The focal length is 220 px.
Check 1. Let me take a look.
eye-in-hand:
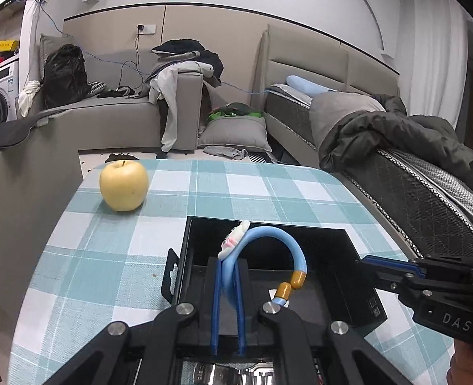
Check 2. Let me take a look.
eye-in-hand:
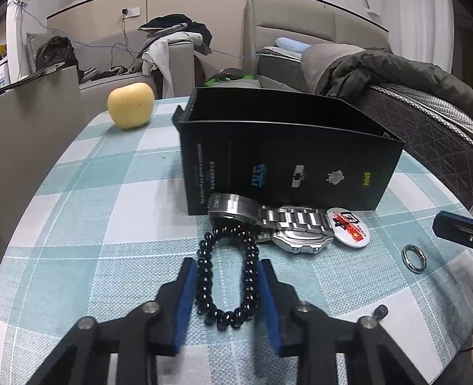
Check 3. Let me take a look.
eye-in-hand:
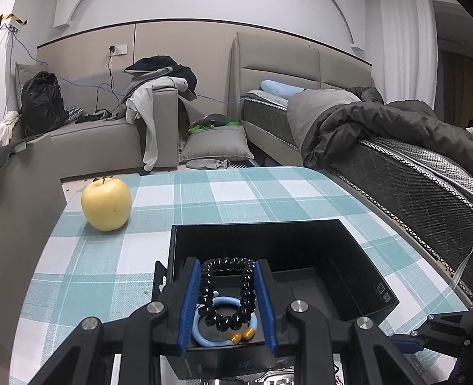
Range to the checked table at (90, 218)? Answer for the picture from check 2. 0.152 m
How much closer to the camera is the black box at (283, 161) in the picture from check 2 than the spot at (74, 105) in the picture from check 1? 0.880 m
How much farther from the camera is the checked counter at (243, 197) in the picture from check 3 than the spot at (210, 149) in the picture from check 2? 0.262 m
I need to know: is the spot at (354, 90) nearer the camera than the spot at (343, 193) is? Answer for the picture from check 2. no
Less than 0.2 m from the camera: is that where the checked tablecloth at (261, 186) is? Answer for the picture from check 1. no
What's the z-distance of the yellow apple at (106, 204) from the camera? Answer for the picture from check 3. 0.244 m
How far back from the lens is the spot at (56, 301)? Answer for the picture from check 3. 0.156 m
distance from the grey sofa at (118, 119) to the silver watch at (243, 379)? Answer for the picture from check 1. 1.313 m
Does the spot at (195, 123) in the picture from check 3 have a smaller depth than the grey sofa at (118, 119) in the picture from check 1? no
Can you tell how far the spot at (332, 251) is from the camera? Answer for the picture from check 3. 0.217 m
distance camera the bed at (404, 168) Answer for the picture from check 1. 0.552 m
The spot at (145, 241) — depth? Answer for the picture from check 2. 0.139 m
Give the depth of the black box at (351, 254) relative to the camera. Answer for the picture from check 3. 0.188 m
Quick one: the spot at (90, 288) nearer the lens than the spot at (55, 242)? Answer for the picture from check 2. yes
